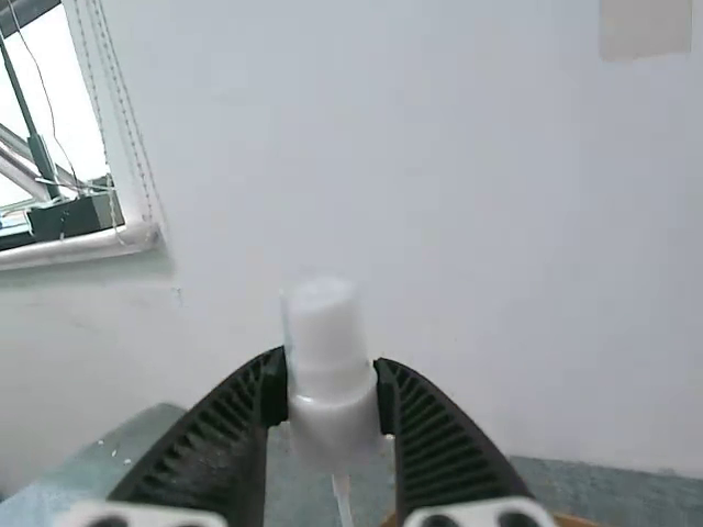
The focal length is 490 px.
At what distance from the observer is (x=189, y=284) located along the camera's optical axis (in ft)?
2.212

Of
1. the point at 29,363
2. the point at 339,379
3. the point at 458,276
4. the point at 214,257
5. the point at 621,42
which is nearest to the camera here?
the point at 339,379

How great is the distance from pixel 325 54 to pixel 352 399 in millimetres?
447

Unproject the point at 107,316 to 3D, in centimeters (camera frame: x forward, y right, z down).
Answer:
(77.6, -39.6, 8.1)

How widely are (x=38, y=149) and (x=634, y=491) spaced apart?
3.183 ft

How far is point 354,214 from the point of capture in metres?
0.530

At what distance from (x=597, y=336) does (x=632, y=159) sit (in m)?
0.158

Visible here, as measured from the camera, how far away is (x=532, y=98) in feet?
1.389

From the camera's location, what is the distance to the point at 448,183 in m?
0.476

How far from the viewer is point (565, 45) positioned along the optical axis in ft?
1.315

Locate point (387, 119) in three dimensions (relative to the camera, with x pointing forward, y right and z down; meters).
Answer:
(0.486, 0.026, -0.143)

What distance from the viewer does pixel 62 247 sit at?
763mm

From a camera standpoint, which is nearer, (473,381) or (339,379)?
(339,379)

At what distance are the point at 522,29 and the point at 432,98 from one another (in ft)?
0.305

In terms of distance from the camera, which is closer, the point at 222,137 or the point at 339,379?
the point at 339,379

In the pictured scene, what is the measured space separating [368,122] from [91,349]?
2.053 ft

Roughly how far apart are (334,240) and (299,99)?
0.154 m

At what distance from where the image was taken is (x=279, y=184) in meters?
0.564

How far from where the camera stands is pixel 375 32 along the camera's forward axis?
465mm

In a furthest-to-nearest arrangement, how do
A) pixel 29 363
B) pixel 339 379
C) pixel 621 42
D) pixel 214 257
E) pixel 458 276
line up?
pixel 29 363, pixel 214 257, pixel 458 276, pixel 621 42, pixel 339 379

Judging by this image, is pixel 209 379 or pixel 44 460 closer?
pixel 209 379

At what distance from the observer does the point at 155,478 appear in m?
0.082

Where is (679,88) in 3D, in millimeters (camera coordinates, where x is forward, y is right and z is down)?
(371, 238, -132)
